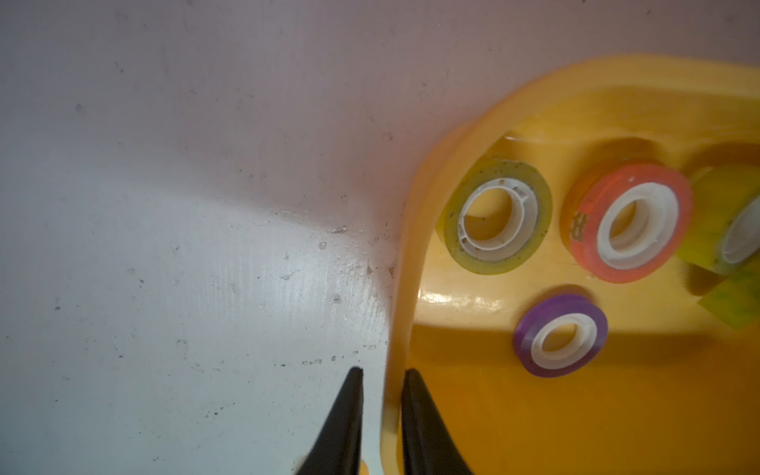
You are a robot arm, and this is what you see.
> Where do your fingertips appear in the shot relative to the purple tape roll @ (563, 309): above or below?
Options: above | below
below
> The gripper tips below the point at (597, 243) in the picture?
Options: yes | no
yes
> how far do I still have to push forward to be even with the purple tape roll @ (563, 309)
2 inches
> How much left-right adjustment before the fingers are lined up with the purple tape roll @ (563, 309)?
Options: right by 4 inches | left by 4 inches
right by 4 inches
